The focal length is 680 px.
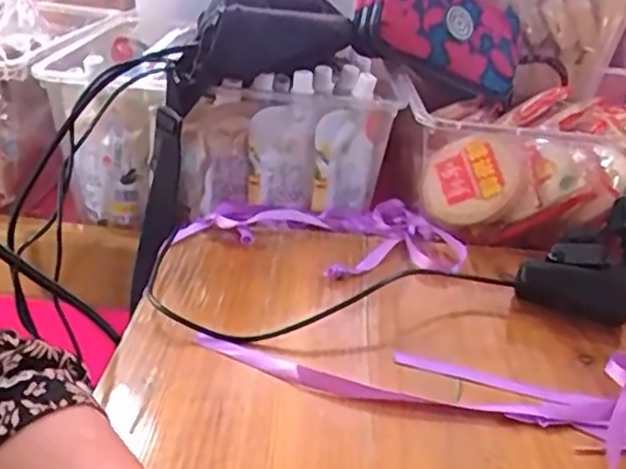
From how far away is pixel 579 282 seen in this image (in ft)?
1.479

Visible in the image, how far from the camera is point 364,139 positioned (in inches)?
23.74

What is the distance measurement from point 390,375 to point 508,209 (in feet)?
0.757

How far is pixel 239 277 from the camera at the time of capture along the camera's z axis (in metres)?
0.465

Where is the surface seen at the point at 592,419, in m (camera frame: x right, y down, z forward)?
(0.146, 0.097, 0.353)

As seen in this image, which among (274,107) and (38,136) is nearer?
(274,107)

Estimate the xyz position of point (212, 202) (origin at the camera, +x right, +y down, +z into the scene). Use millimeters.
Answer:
(-87, -28, 595)

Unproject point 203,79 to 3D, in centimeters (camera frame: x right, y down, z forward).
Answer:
(-8.4, -12.0, 52.5)

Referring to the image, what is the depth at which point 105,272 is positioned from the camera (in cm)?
56.7

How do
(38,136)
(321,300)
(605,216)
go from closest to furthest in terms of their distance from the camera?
(321,300) < (605,216) < (38,136)

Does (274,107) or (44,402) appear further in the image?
(274,107)

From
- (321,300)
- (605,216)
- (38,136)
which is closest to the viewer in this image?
(321,300)

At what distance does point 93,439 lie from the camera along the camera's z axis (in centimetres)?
23.7

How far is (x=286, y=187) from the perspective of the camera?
0.588m

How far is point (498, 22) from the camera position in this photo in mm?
747

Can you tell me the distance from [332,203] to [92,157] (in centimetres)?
20.7

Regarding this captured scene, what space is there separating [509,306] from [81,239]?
0.354 metres

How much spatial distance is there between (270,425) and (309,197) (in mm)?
286

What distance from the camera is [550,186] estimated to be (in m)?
0.560

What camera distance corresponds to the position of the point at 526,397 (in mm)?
366

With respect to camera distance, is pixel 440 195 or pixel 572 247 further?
pixel 440 195

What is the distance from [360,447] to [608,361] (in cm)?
16.9

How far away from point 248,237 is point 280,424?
203mm
